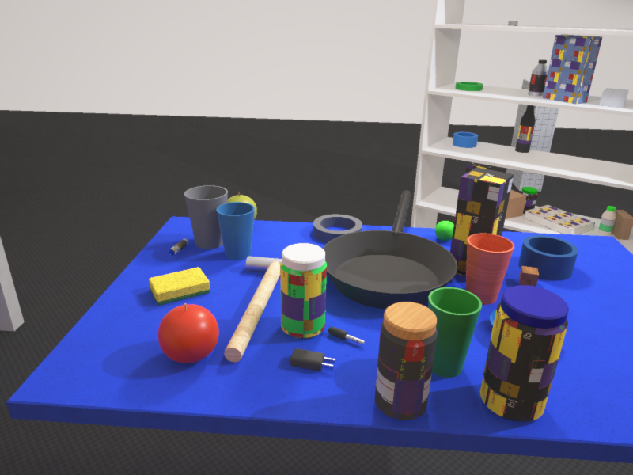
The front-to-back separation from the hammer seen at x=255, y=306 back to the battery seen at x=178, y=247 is 21.3 centimetres.
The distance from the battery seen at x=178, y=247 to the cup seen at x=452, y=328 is 57.6 centimetres.
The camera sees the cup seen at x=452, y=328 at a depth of 61.9 centimetres.
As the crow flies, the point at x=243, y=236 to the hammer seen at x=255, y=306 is 20.6 centimetres.
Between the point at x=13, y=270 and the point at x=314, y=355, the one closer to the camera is the point at x=314, y=355.
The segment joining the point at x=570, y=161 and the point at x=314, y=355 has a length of 183.0 centimetres.
